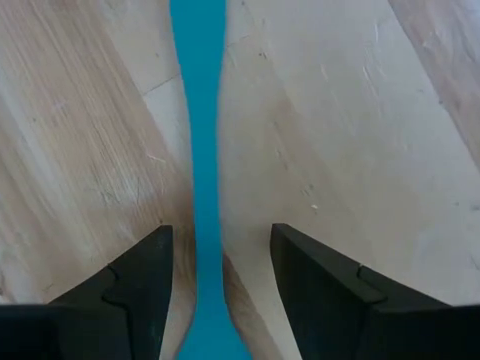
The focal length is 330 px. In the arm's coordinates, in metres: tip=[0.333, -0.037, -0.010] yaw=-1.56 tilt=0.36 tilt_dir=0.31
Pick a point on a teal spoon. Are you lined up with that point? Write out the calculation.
Teal spoon: at (202, 150)
Spot straight below the gripper: (227, 238)
Gap right in the picture ≈ -0.009 m
Gap up in the picture ≈ 0.030 m
Picture right, in the arm's axes = (cos(yaw), sin(yaw)) = (cos(-1.56), sin(-1.56)) = (0.011, -1.000)
Picture up, in the arm's axes = (-sin(yaw), cos(yaw)) = (1.000, 0.011)
Move = gap right × picture right + gap up × picture up = -0.009 × (0.011, -1.000) + 0.030 × (1.000, 0.011) = (0.030, 0.009) m
New position = tip + move = (0.333, -0.037) + (0.030, 0.009) = (0.363, -0.028) m
Distance to move = √(0.030² + 0.009²) = 0.031 m
Lined up (within 0.02 m)? 0.031 ≥ 0.02, so no
